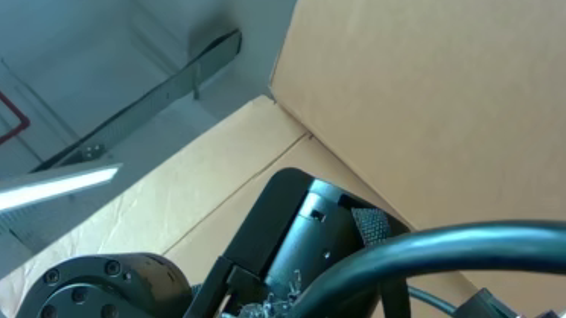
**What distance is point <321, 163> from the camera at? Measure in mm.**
About 1102mm.

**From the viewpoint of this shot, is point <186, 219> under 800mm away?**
nope

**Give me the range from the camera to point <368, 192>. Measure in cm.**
I'd say 105.8cm.

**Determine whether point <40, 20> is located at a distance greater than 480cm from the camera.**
nope

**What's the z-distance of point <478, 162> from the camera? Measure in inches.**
Roughly 28.6in.

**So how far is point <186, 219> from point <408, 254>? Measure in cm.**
96.7cm or so.

